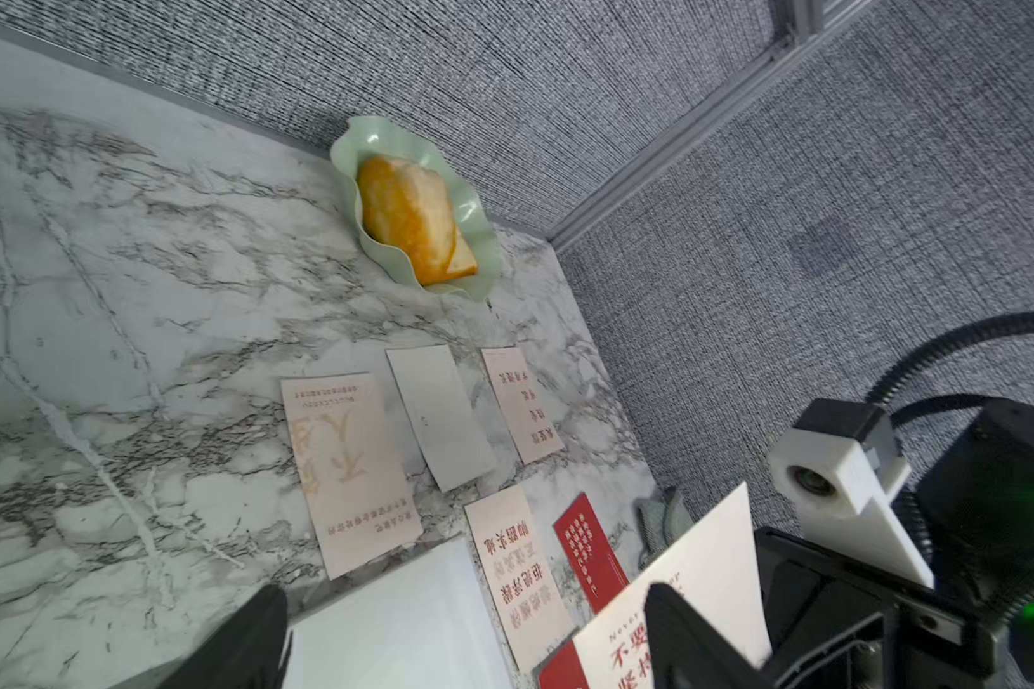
the cream card located at (350, 467) width, estimated (cm) = 8.6
the thin red rectangular card located at (587, 547) z distance from camera (cm) = 50.9
distance from camera to the cream card located at (350, 467) (cm) = 34.2
